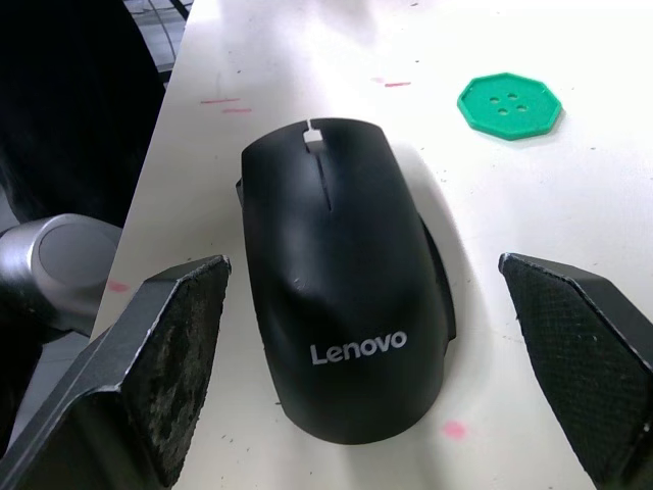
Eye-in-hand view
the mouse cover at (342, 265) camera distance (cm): 11.7
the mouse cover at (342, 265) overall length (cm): 11.2
